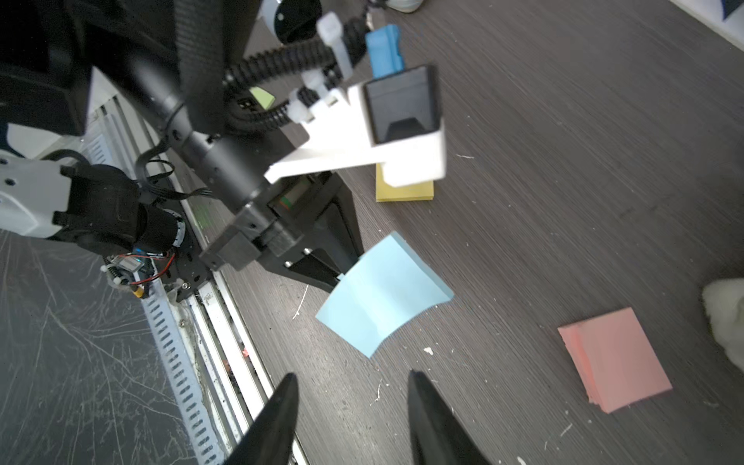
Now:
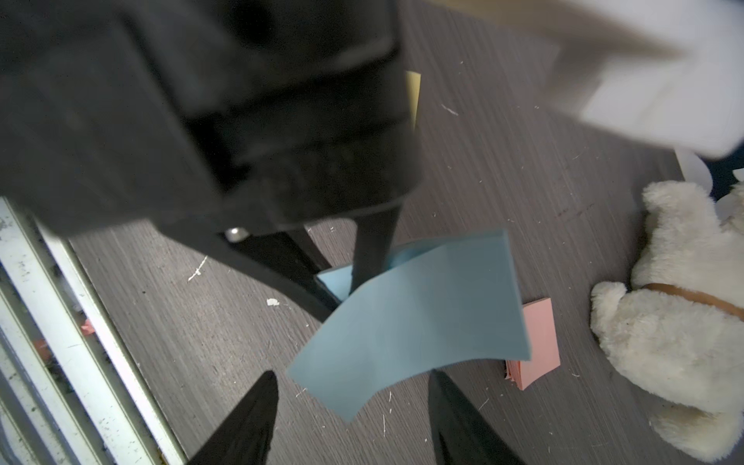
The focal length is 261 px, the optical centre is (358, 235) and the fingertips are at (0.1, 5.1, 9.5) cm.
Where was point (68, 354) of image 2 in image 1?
[237, 369]
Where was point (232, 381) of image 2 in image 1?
[324, 390]
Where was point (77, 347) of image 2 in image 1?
[241, 365]
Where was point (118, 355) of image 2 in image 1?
[260, 370]
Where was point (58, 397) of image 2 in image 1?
[234, 396]
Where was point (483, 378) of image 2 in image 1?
[559, 399]
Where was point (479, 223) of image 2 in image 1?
[516, 242]
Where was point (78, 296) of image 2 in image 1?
[240, 333]
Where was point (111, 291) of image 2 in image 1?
[254, 329]
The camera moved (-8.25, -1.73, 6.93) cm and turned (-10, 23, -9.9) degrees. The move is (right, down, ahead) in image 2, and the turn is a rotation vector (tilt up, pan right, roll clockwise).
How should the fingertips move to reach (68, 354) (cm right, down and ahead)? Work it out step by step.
Same point in image 1: (237, 369)
Lens distortion: small, but non-square pixels can throw off triangulation
Estimated depth ≈ 20.5 cm
Right of the camera ≈ -22.9 cm
Down from the camera ≈ 8.8 cm
From the fingertips = (right, down, depth) - fingertips = (-22.9, 8.8, 20.5) - (0.1, 5.1, 9.5) = (-23.0, 3.7, 11.0) cm
Between the fingers? no
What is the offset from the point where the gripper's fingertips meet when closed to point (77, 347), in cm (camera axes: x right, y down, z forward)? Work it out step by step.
Same point in image 1: (241, 365)
Lens distortion: small, but non-square pixels can throw off triangulation
Estimated depth ≈ 20.7 cm
Right of the camera ≈ -22.4 cm
Down from the camera ≈ 8.4 cm
From the fingertips = (right, down, depth) - fingertips = (-22.4, 8.4, 20.7) - (0.1, 5.1, 9.5) = (-22.5, 3.3, 11.2) cm
Between the fingers? no
